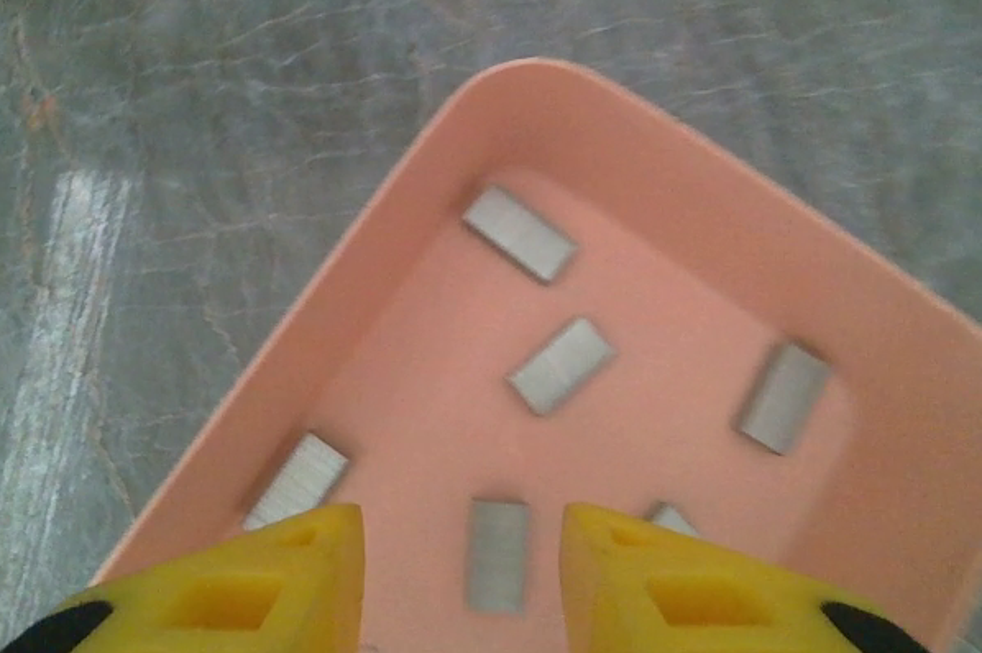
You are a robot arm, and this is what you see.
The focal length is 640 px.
[request] how far from the staples are the gripper tips right now
Spell it out.
[reply] three inches
